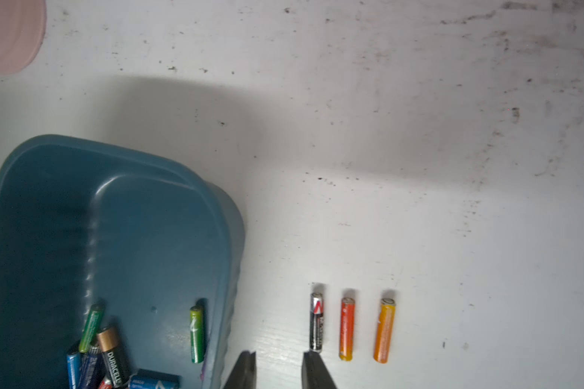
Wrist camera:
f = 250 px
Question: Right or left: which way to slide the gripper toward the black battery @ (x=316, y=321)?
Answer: Right.

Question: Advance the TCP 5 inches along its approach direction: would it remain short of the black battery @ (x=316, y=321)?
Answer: No.

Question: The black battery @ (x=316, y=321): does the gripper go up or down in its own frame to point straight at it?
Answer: Down.

